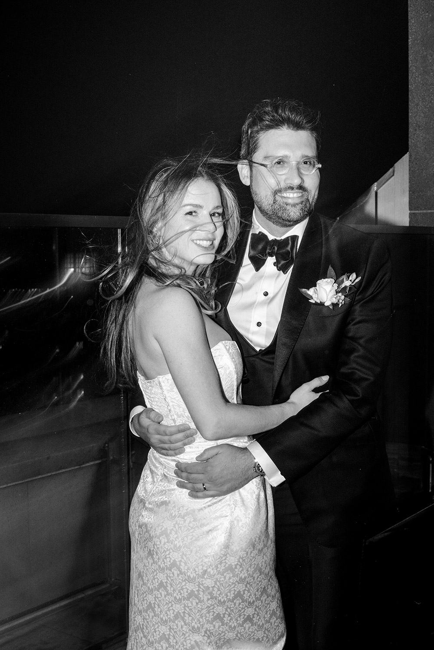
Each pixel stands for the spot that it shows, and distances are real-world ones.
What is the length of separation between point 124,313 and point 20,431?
0.67 metres

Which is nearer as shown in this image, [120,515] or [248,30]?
[248,30]

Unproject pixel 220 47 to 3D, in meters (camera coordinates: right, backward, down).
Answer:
(0.01, -1.84, -0.84)

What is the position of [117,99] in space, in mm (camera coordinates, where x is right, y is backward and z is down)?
(-271, -1662, -618)

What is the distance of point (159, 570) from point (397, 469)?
6.05ft

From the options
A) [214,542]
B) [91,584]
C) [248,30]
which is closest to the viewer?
[214,542]

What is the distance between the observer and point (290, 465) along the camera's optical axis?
1.70m

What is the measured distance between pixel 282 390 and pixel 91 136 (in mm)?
895

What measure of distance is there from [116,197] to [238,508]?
0.96 meters

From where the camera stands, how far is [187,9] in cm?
178

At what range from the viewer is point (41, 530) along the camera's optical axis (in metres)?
2.10

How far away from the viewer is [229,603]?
1.61 metres

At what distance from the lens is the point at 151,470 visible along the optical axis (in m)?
1.76

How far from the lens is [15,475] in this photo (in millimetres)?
2000

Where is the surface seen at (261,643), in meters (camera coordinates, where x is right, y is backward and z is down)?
(0.12, -1.67, 0.87)

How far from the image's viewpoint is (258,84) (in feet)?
6.34

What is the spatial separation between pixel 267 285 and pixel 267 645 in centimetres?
104

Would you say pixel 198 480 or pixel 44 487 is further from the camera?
pixel 44 487

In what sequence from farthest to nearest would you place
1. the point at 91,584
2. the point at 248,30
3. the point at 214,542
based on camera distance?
the point at 91,584 > the point at 248,30 > the point at 214,542

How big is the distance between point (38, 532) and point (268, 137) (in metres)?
1.51

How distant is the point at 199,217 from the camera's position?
161 cm

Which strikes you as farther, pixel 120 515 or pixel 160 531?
pixel 120 515

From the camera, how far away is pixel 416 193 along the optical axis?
307 centimetres
